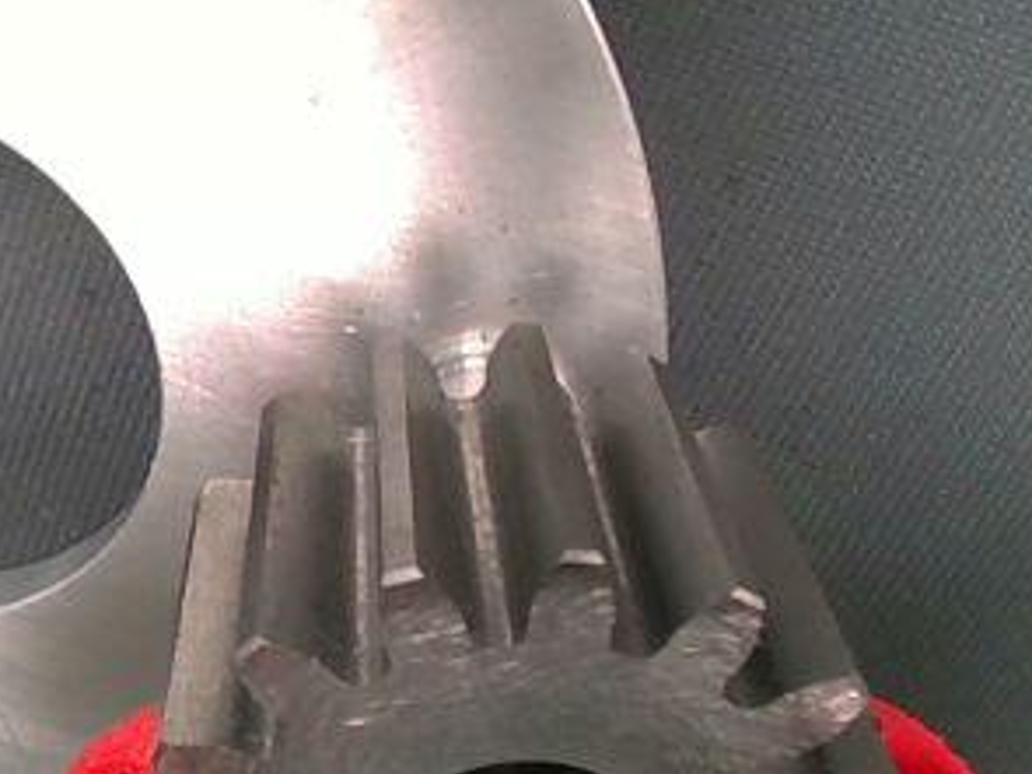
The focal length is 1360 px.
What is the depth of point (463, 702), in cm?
7.2
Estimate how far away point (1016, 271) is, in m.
0.12
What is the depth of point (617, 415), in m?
0.09
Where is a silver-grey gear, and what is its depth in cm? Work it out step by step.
Pixel: (617, 765)
Endpoints: (178, 648), (888, 772)
Size in pixels = sqrt((888 - 178)^2 + (772 - 648)^2) = 721 px
True size ≈ 4.0 cm
Depth = focal length * true size / size in pixels = 1360 * 4.0 / 721 = 7.5 cm
